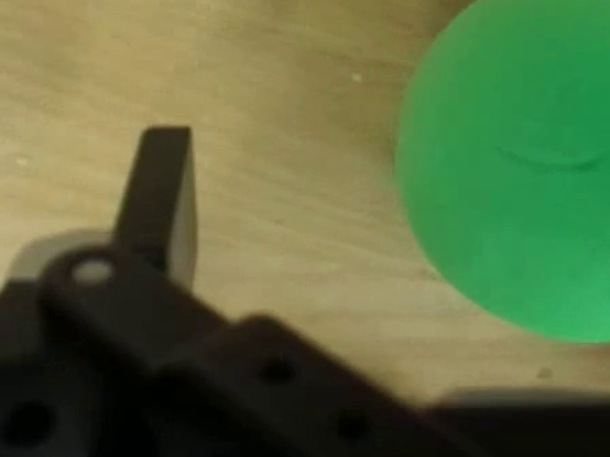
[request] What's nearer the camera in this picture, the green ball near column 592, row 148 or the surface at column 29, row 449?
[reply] The surface at column 29, row 449.
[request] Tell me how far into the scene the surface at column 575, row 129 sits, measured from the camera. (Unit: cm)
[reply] 13.6 centimetres.
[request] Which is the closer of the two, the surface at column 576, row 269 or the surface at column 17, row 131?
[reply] The surface at column 576, row 269.
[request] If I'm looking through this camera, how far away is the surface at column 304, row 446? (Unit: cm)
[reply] 8.1 centimetres.
